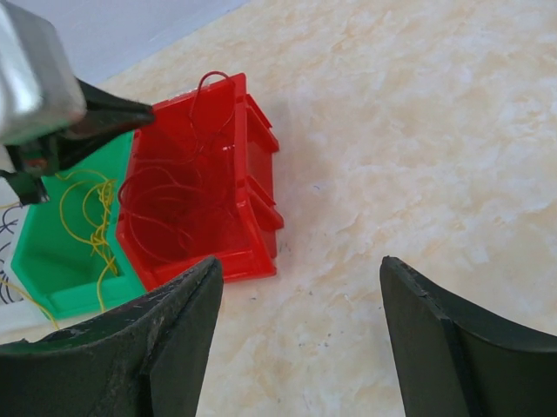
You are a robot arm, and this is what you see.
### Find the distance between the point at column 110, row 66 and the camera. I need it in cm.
62.9 cm.

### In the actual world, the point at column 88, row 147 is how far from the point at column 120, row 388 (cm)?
24.8 cm.

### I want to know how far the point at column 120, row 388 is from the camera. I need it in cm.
7.2 cm.

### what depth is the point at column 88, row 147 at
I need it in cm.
28.2 cm.

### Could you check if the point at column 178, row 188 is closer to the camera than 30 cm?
No.

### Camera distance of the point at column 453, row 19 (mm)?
373 mm.

